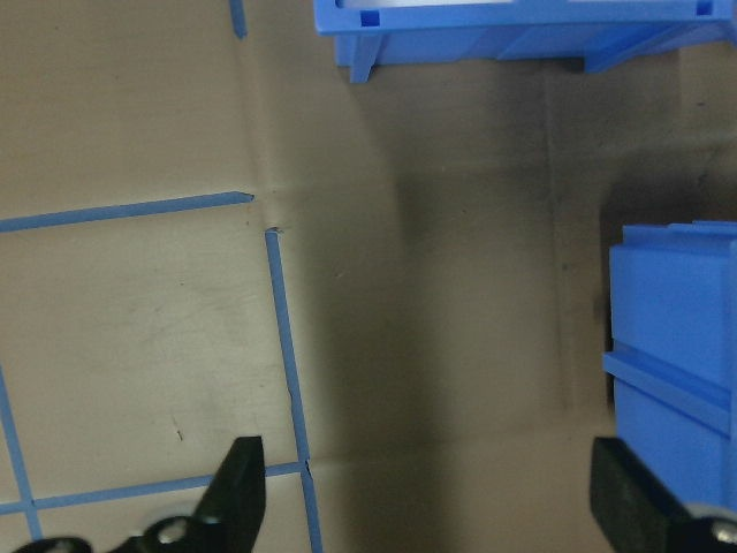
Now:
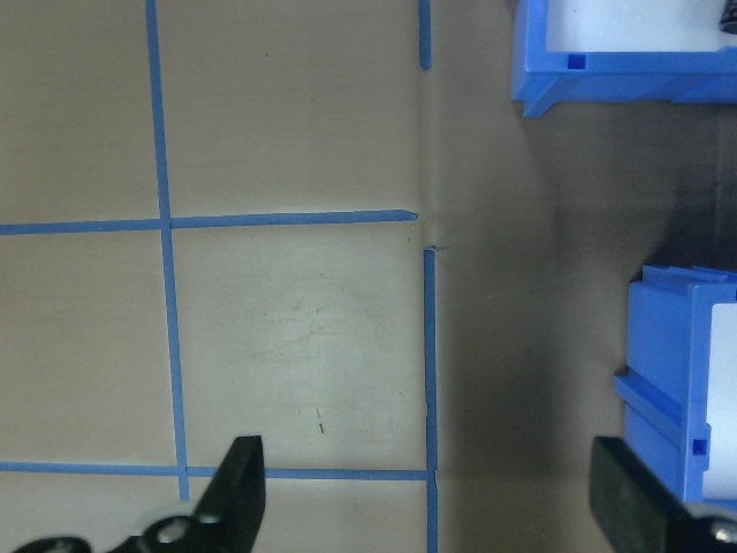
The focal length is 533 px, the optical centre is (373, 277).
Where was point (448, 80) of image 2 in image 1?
[268, 46]
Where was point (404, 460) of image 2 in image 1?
[274, 454]
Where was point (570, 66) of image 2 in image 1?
[364, 23]
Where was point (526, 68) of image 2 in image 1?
[318, 27]
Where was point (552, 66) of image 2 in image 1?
[346, 24]
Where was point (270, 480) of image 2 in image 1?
[130, 499]
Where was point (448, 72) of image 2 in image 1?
[267, 37]
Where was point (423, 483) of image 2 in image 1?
[296, 475]
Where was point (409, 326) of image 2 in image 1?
[260, 315]
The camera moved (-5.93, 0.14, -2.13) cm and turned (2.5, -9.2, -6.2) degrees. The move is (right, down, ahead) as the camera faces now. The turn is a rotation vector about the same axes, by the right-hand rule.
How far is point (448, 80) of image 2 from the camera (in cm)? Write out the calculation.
Same point in image 1: (268, 46)
Lens distortion: small
With the camera's turn undone = (268, 46) rotated by (-2.5, 9.2, 6.2) degrees = (379, 71)
Parallax in x = 379 - 448 = -69 px
Pixels from centre = 379 - 373 = 6 px
Depth = (focal length * move right - pixels from centre * move ahead) / parallax = (533 * (-5.93) - 6 * (-2.13)) / (-69) = (-3160.69 - (-12.78)) / (-69) = -3147.91 / (-69) = 45.6 cm
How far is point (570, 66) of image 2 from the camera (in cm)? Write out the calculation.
Same point in image 1: (364, 23)
Lens distortion: small
With the camera's turn undone = (364, 23) rotated by (-2.5, 9.2, 6.2) degrees = (476, 53)
Parallax in x = 476 - 570 = -94 px
Pixels from centre = 476 - 373 = 103 px
Depth = (focal length * move right - pixels from centre * move ahead) / parallax = (533 * (-5.93) - 103 * (-2.13)) / (-94) = (-3160.69 - (-219.39)) / (-94) = -2941.3 / (-94) = 31.3 cm
